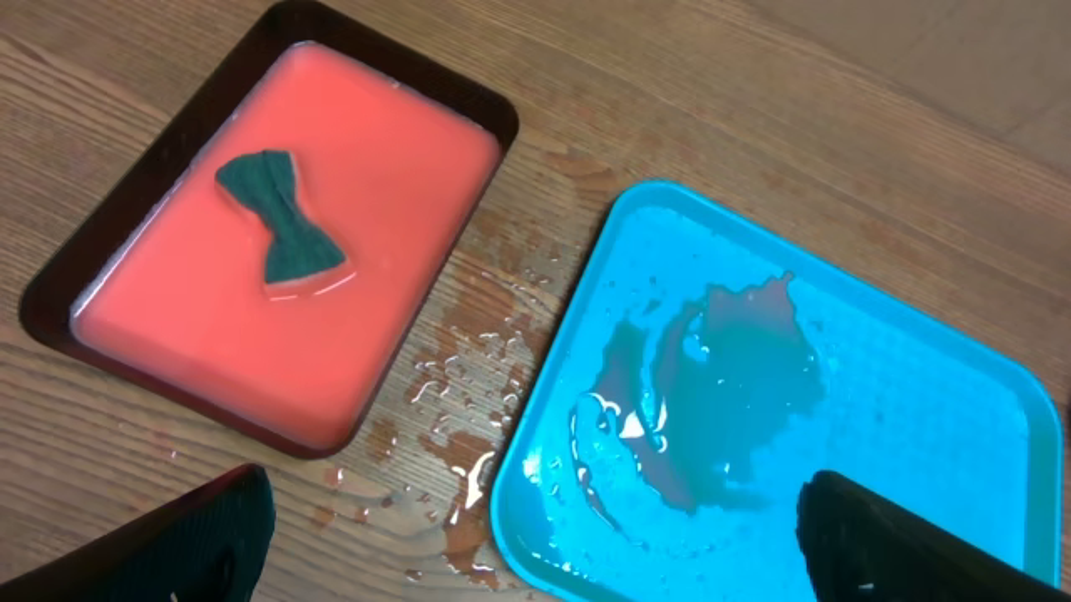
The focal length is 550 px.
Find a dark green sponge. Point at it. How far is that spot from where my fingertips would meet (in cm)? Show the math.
Where the fingertips would meet: at (531, 494), depth: about 9.5 cm
Dark green sponge: at (283, 219), depth: about 33.9 cm
Forward = object depth - fingertip depth = 33.9 - 9.5 = 24.4 cm
Right of the fingertips: about -15.7 cm
Down from the fingertips: about -8.5 cm
Straight-line distance = sqrt(forward^2 + right^2 + down^2) = sqrt(24.4^2 + (-15.7)^2 + (-8.5)^2) = 30.2 cm
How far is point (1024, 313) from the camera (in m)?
0.493
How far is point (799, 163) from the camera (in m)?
0.485
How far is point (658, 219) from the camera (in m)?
0.426
